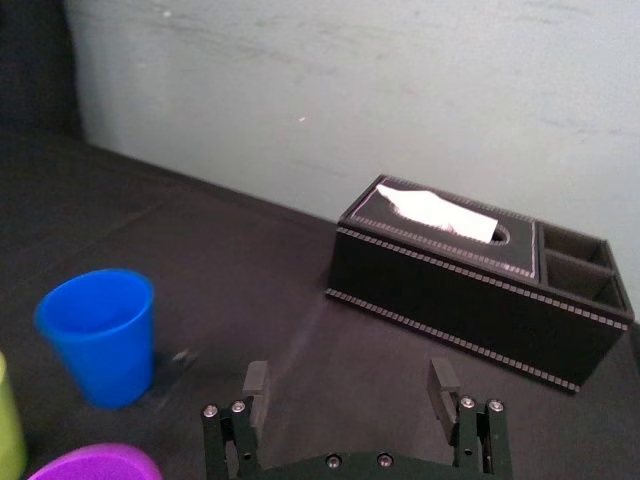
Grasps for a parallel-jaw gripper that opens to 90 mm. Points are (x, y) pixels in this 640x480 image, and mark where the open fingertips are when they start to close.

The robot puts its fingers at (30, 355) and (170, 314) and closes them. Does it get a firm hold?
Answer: Yes

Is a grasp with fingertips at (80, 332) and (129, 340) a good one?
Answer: No

